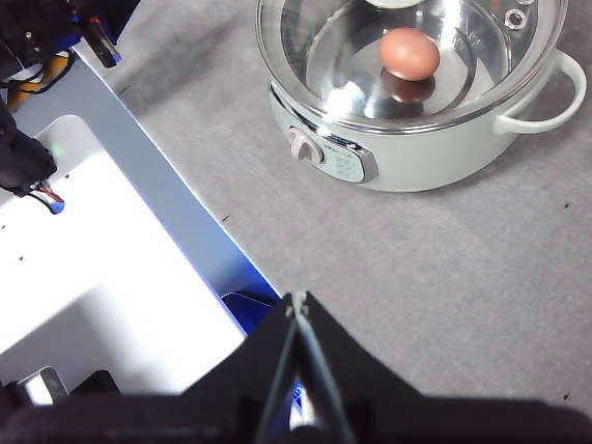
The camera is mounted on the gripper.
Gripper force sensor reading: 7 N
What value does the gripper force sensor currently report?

The gripper force sensor reports a value of 7 N.

How far is the spot at [80, 355] from me, looking through this camera?

46.0 centimetres.

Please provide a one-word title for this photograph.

Cookware

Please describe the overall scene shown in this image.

A pale green electric pot with a transparent lid stands on a grey surface, and a brown egg is visible within its rim. To the left is a white surface bordered by a metallic edge, with dark equipment and wiring nearby. A dark, blurred gripper extends into the view from the bottom.

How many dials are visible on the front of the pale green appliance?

There is one dial visible on the front of the appliance.

